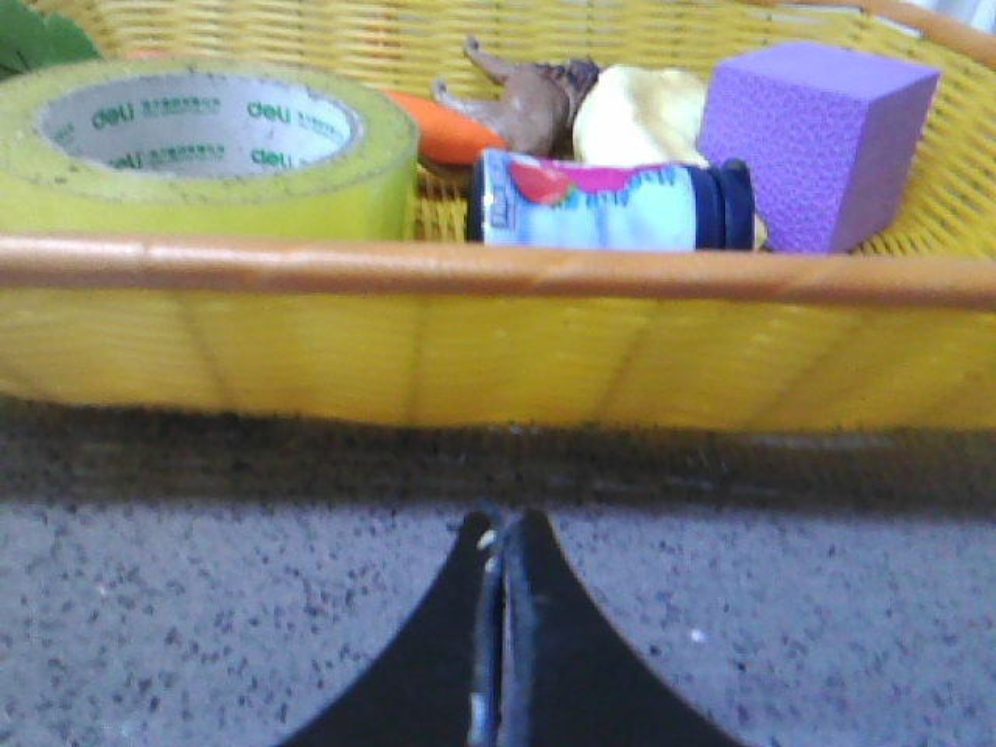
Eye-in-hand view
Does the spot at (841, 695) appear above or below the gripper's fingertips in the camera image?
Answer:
below
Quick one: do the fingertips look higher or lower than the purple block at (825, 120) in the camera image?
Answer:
lower
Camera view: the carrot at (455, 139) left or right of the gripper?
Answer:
left
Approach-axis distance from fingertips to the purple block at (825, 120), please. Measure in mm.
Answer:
168 millimetres
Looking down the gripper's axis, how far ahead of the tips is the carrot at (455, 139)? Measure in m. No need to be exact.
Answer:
0.20 metres
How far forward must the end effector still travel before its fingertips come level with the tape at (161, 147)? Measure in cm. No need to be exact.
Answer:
15 centimetres
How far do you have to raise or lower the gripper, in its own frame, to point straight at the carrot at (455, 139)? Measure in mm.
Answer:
up 47 millimetres
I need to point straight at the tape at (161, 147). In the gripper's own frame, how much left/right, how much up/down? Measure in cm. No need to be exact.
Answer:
left 11 centimetres; up 5 centimetres
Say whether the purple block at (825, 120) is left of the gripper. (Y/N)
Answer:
N
